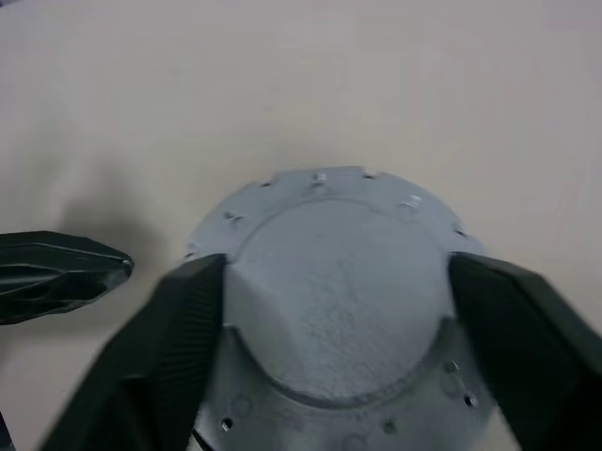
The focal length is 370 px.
* **straight-line distance the point at 45,260 to the lid @ 339,291:** 10 cm
* **how much farther the point at 45,260 is than the lid @ 339,291:** 4 cm
* **farther from camera (the point at 153,312 vs the point at 391,208):** the point at 391,208
* **depth to the point at 323,249:** 10 cm
* **depth at the point at 383,385:** 8 cm
* **camera depth of the point at 350,411:** 8 cm
* **direct distance the point at 153,312–the point at 435,413:** 6 cm
